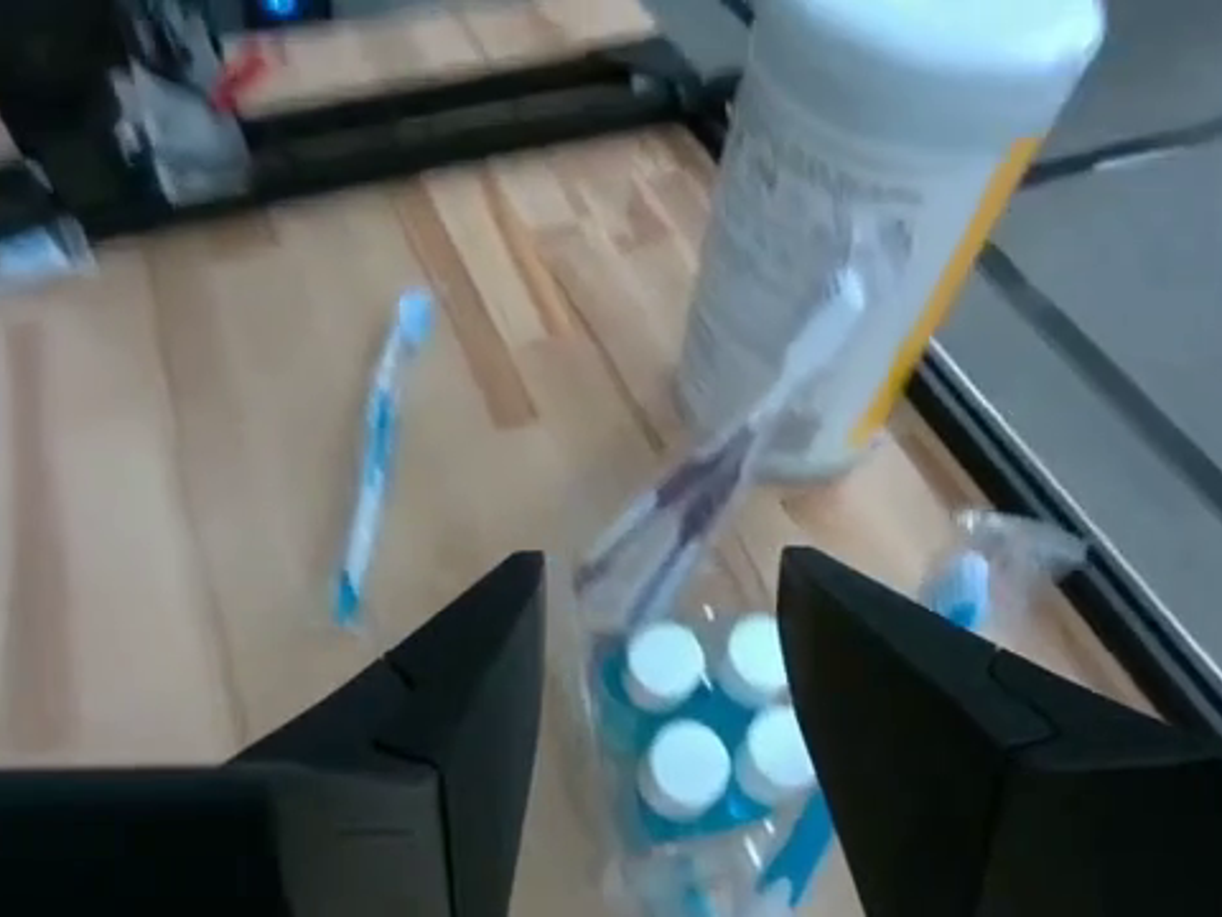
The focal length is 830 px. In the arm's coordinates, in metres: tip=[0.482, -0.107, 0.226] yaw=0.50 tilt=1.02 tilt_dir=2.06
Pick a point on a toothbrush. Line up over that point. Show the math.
Toothbrush: pixel (413, 309)
Going straight down, the gripper lands at: (623, 862)
Error right in the picture ~ -0.106 m
Error up in the picture ~ 0.277 m
Picture right, in the arm's axes = (cos(yaw), sin(yaw)) = (cos(0.50), sin(0.50)) = (0.878, 0.479)
Picture up, in the arm's axes = (-sin(yaw), cos(yaw)) = (-0.479, 0.878)
Move = error right * picture right + error up * picture up = -0.106 * (0.878, 0.479) + 0.277 * (-0.479, 0.878) = (-0.226, 0.192) m
New position = tip + move = (0.482, -0.107) + (-0.226, 0.192) = (0.256, 0.085) m
Length of the move = sqrt((-0.226)**2 + 0.192**2) = 0.297 m
Lined up already (within 0.02 m)? 0.297 >= 0.02, so no
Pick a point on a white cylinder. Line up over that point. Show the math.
White cylinder: pixel (899, 100)
Going straight down, the gripper lands at: (623, 862)
Error right in the picture ~ 0.077 m
Error up in the picture ~ 0.177 m
Picture right, in the arm's axes = (cos(yaw), sin(yaw)) = (cos(0.50), sin(0.50)) = (0.878, 0.479)
Picture up, in the arm's axes = (-sin(yaw), cos(yaw)) = (-0.479, 0.878)
Move = error right * picture right + error up * picture up = 0.077 * (0.878, 0.479) + 0.177 * (-0.479, 0.878) = (-0.017, 0.192) m
New position = tip + move = (0.482, -0.107) + (-0.017, 0.192) = (0.465, 0.085) m
Length of the move = sqrt((-0.017)**2 + 0.192**2) = 0.193 m
Lined up already (within 0.02 m)? 0.193 >= 0.02, so no
